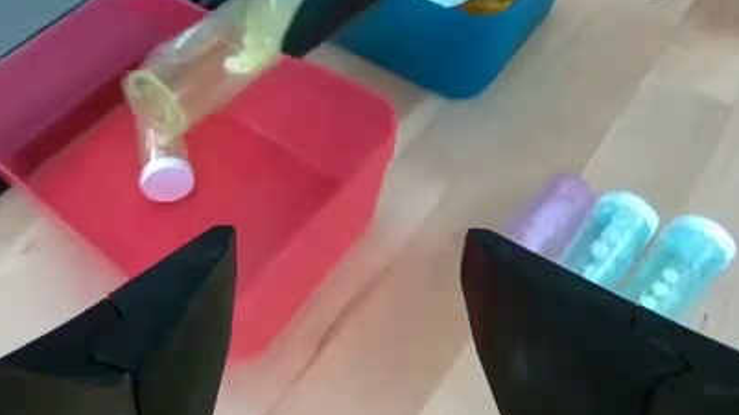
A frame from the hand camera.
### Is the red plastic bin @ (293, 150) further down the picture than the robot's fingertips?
no

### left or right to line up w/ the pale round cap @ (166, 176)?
left

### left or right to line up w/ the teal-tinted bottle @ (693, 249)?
right

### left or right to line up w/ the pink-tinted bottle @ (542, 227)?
right

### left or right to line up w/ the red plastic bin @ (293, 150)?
left

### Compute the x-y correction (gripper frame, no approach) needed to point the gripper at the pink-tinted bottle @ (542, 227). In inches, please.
right 3.9; down 2.5

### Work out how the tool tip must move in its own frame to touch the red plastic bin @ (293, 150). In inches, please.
left 0.5; down 2.1; forward 8.6

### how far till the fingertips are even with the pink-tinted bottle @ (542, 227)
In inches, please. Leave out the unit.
5.6

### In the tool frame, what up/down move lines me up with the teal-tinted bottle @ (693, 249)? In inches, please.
down 2.7

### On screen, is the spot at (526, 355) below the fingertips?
yes

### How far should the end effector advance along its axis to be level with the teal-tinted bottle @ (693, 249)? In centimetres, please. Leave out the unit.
13.0

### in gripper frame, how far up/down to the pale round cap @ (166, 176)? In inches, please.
down 2.2

